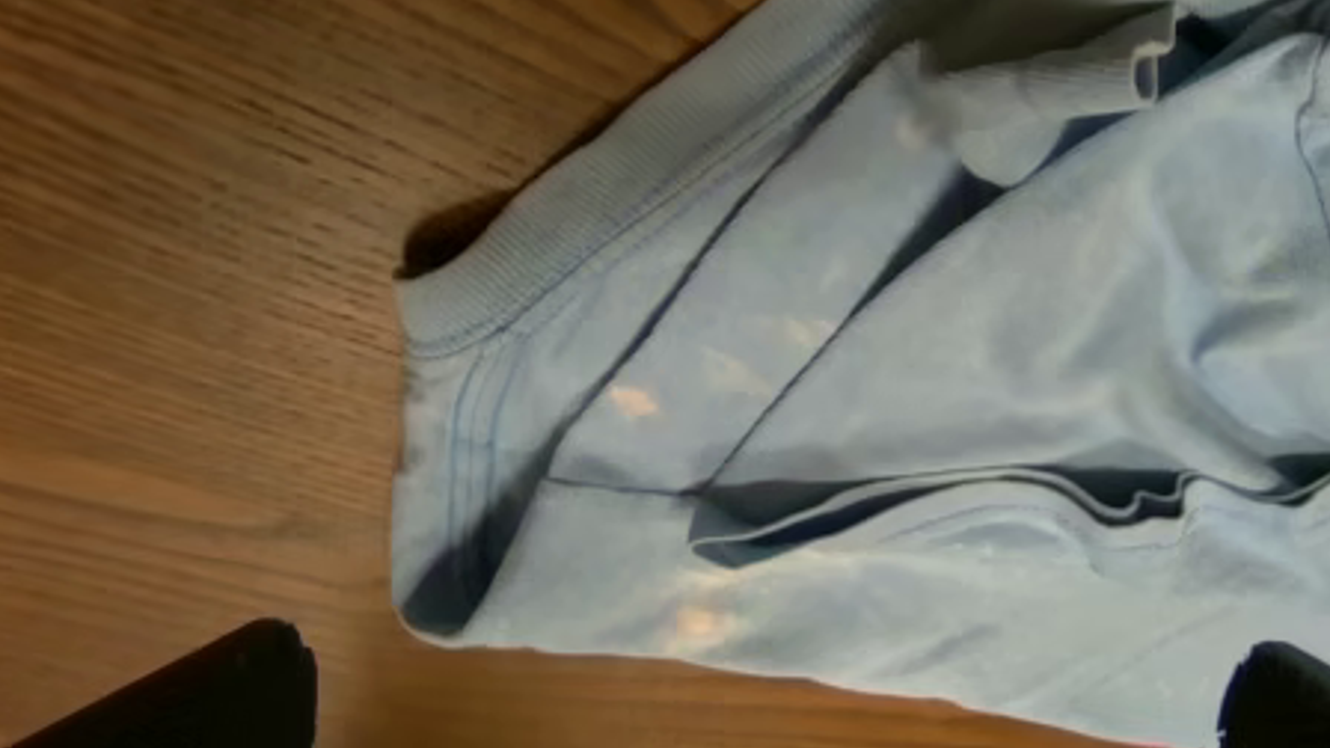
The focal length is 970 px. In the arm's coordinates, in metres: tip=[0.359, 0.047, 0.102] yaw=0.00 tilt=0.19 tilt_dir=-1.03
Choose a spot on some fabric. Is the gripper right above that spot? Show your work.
Fabric: pixel (1091, 330)
Spot straight below the gripper: (715, 176)
Gap right in the picture ≈ 0.081 m
Gap up in the picture ≈ -0.039 m
Picture right, in the arm's axes = (cos(yaw), sin(yaw)) = (cos(0.00), sin(0.00)) = (1.000, 0.000)
Picture up, in the arm's axes = (-sin(yaw), cos(yaw)) = (0.000, 1.000)
Move = gap right × picture right + gap up × picture up = 0.081 × (1.000, 0.000) + (-0.039) × (0.000, 1.000) = (0.081, -0.039) m
New position = tip + move = (0.359, 0.047) + (0.081, -0.039) = (0.440, 0.008) m
Distance to move = √(0.081² + (-0.039)²) = 0.090 m
Lined up (within 0.02 m)? 0.090 ≥ 0.02, so no
